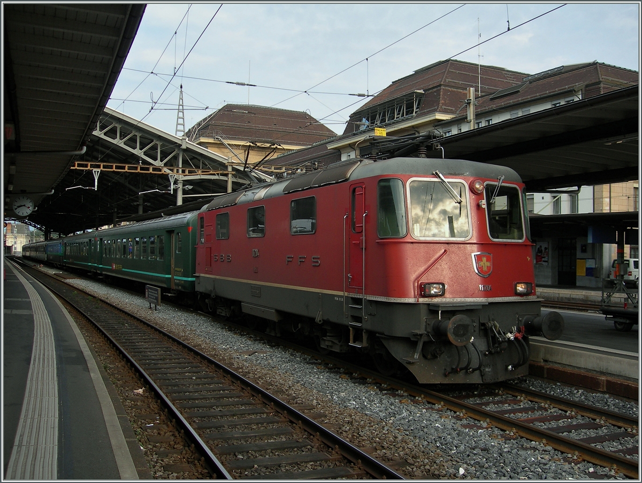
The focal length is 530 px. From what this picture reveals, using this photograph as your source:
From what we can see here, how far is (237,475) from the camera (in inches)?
189

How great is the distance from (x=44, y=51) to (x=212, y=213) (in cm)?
653

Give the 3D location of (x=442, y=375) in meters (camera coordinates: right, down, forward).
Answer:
(1.62, 1.78, 7.02)

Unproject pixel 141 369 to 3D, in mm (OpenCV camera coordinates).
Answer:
(-2897, 2068, 8516)

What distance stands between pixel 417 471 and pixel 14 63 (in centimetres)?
832

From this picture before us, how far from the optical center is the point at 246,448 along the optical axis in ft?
17.7

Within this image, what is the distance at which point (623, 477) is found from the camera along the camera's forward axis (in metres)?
4.80

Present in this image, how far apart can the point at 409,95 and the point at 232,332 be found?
29.1 m

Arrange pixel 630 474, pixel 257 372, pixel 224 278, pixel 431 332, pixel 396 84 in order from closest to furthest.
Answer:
pixel 630 474 → pixel 431 332 → pixel 257 372 → pixel 224 278 → pixel 396 84

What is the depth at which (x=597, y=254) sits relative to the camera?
76.4 ft

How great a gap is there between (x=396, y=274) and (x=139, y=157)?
27.8 meters

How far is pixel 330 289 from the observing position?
852 cm

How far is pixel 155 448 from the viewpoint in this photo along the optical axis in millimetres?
5504

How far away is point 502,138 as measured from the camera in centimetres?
1031

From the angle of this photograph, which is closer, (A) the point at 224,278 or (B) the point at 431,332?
(B) the point at 431,332

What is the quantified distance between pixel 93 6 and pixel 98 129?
24084 millimetres

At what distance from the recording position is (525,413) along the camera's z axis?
6559 millimetres

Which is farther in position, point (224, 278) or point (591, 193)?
point (591, 193)

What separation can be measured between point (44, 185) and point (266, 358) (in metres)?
16.4

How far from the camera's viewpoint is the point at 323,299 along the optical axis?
866 cm

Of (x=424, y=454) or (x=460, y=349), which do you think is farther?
(x=460, y=349)

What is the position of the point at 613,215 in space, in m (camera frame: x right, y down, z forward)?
(9.07, -0.82, 16.34)

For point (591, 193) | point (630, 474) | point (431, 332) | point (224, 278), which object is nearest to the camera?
point (630, 474)
